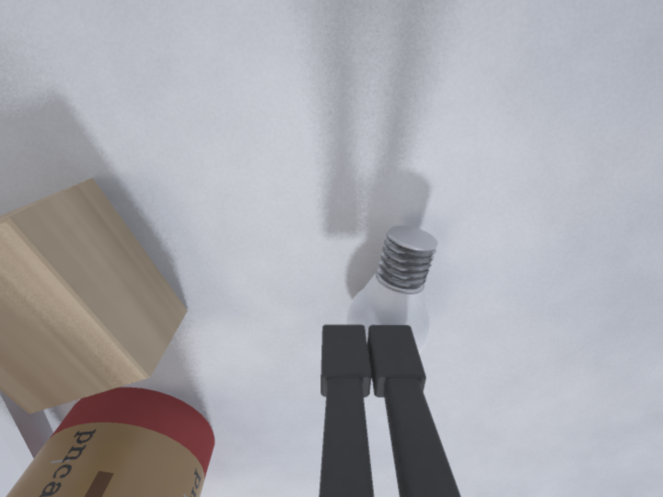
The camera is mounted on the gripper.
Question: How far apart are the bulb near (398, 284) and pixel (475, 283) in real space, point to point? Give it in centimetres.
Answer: 3.8

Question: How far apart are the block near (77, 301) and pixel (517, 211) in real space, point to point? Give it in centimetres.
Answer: 11.8

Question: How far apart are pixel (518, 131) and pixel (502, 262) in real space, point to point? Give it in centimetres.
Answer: 4.1

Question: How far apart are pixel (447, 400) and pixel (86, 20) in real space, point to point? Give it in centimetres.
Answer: 16.6

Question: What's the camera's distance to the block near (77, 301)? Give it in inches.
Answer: 3.0

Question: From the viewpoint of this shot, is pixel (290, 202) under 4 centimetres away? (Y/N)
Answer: N.

